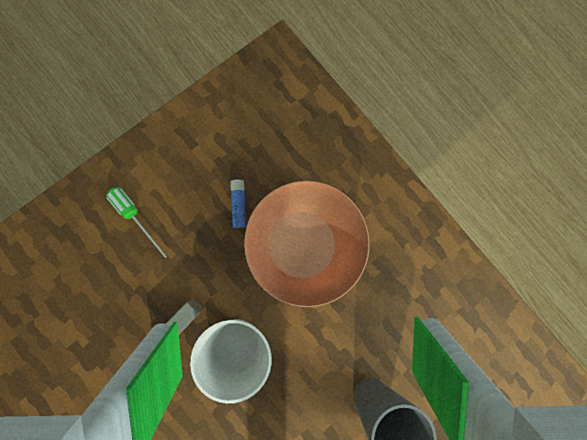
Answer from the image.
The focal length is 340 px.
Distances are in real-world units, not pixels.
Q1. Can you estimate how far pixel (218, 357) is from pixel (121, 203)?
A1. 23.7 centimetres

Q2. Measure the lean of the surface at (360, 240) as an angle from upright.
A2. 17°

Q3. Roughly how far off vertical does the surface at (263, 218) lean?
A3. 30°

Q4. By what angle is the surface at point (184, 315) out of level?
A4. 0°

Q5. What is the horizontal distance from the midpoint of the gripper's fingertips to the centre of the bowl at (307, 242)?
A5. 6.3 centimetres

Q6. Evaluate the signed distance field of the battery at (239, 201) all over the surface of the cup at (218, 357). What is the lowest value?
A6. 11.8 centimetres

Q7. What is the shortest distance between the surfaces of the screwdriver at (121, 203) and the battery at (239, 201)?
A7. 9.3 centimetres

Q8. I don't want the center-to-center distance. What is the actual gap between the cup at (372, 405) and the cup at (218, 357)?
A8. 11.9 centimetres

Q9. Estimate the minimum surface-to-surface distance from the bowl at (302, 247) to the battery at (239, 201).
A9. 2.3 centimetres

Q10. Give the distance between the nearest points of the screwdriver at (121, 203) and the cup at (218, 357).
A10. 11.3 centimetres

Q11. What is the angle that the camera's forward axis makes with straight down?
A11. 8°

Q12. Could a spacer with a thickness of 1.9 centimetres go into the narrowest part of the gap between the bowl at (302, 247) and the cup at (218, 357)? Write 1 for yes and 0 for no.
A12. 1

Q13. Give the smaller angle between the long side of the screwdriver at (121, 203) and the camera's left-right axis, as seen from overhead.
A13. 50°

